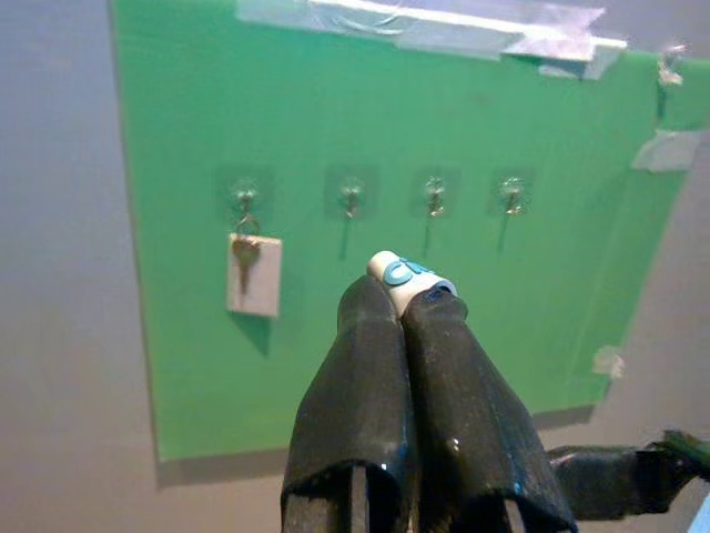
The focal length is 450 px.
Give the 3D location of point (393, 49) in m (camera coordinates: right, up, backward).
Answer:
(0.031, 0.190, -0.400)

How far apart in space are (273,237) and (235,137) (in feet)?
0.316

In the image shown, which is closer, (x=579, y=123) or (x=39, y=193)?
(x=39, y=193)

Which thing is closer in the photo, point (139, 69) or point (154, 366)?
point (139, 69)

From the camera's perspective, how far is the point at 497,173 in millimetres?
478

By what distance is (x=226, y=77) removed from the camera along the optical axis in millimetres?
369

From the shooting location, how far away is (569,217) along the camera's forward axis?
0.528 meters

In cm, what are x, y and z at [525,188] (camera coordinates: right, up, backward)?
(18.3, 8.3, -49.5)

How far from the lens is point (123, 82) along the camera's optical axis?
35.2 centimetres

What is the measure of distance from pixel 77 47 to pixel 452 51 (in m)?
0.309

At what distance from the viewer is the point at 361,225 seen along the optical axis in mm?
453

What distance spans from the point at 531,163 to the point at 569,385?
0.344 meters

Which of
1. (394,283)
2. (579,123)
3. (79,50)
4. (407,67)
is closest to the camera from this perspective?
(394,283)

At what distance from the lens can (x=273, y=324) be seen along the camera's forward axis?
466 millimetres

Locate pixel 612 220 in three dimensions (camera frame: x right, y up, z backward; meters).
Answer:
(0.311, 0.053, -0.550)

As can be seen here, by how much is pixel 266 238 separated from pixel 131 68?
174 mm

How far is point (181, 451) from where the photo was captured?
502 mm

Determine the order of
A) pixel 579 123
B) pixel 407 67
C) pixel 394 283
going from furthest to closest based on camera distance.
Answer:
pixel 579 123, pixel 407 67, pixel 394 283

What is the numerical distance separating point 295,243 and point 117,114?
18.4cm

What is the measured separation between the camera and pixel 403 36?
1.307ft

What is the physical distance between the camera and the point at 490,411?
0.060 m

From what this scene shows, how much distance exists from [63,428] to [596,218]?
25.06 inches
